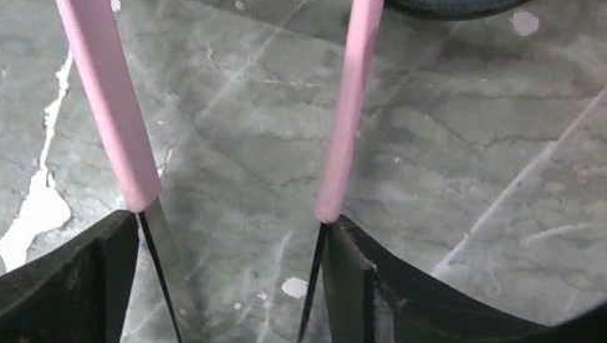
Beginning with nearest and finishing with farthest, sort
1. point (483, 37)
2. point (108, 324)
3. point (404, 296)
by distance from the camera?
point (404, 296), point (108, 324), point (483, 37)

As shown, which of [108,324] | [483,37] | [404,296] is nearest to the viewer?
[404,296]

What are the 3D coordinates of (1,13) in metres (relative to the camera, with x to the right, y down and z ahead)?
(-0.089, -0.047, 0.149)

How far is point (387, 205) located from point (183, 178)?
0.059 metres

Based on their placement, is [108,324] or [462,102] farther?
[462,102]

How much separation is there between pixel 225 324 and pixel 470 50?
0.341 ft

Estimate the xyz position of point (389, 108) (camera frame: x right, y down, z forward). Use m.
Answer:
(0.023, -0.017, 0.150)

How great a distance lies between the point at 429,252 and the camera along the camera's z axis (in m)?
0.156

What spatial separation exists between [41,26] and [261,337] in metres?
0.112

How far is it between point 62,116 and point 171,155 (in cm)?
3.5

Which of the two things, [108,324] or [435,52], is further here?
[435,52]

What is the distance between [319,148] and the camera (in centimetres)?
15.2

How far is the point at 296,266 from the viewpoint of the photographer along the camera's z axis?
0.516ft

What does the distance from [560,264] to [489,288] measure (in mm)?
20

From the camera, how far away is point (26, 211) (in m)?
0.157

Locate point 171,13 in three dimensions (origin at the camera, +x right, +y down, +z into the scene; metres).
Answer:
(-0.038, -0.045, 0.148)

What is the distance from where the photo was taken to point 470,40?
0.484 ft

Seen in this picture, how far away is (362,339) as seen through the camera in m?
0.103

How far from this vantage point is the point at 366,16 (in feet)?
0.359

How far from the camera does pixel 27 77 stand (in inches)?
5.97

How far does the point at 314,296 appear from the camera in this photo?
15.8 centimetres

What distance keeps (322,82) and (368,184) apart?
31 mm
